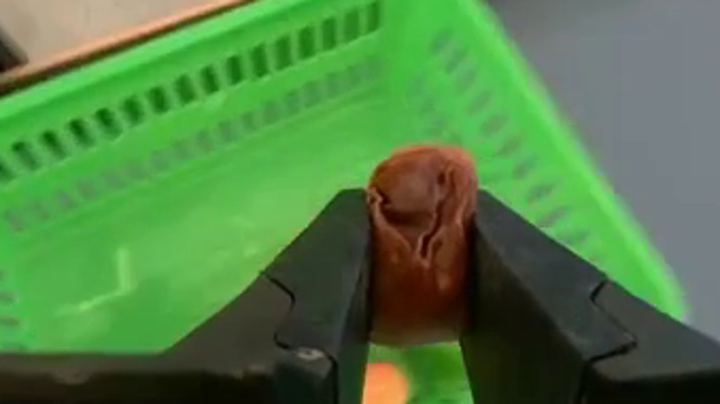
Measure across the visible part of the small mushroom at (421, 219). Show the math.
Real span ~ 2.6 cm
Opposite edges: (421, 147), (421, 343)
Apparent span = 343 - 147 = 196 px
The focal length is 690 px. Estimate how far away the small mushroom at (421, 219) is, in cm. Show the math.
Depth = focal length * real span / apparent span = 690 * 2.6 / 196 = 9.2 cm
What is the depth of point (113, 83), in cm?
16.7
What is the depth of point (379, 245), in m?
0.09
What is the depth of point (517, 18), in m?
0.24
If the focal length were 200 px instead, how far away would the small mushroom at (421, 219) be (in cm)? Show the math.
Depth = focal length * real span / apparent span = 200 * 2.6 / 196 = 2.7 cm
